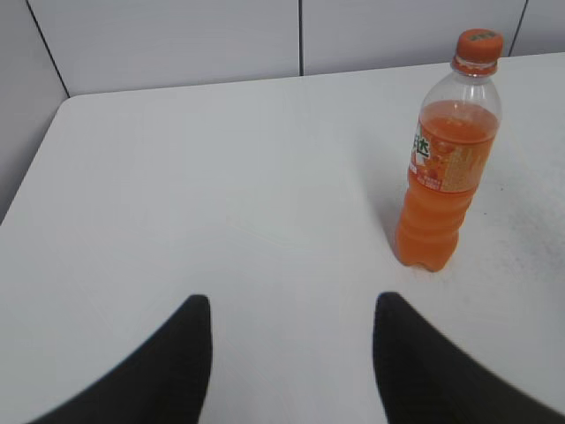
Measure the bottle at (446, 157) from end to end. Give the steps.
Actual size ~ 22.1 cm
Endpoints: (411, 265), (489, 30)
Apparent size = sqrt((489 - 411)**2 + (265 - 30)**2) = 248 px
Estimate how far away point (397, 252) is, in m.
0.447
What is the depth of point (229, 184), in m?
0.537
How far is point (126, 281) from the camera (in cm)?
43.6
